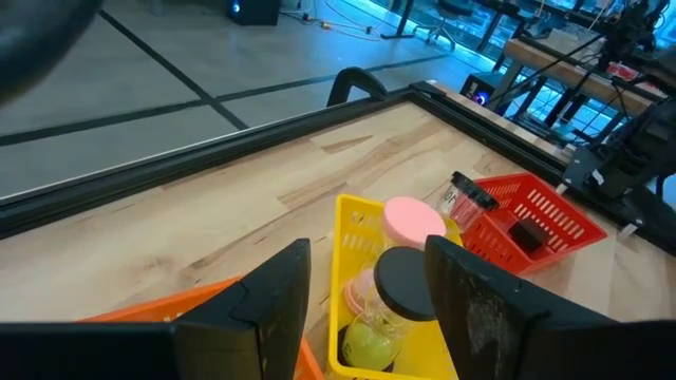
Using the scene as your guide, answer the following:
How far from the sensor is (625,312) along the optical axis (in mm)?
373

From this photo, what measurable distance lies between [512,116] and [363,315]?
279.7cm

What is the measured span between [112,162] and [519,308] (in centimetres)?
179.9

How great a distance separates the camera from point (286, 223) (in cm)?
33.5

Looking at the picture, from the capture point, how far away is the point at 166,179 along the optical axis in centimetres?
32.9

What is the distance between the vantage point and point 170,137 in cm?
174.9

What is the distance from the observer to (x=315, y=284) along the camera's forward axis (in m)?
0.292

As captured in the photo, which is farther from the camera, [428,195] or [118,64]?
[118,64]

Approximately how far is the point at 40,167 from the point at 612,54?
2.459 m

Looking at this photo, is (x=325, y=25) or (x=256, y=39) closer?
(x=256, y=39)

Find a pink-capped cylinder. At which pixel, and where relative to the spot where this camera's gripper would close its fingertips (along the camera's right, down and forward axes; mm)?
[413,221], offset (38, -1, 118)

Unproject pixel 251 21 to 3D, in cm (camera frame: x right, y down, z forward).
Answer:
(-88.4, -172.5, 340.5)

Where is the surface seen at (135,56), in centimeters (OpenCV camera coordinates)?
(-139.3, -93.6, 230.7)

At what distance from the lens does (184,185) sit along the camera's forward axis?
0.335m

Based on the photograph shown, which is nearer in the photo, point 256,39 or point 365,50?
point 256,39

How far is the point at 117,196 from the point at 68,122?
1.764 metres

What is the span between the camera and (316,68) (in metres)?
3.001

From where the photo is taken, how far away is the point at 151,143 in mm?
1680
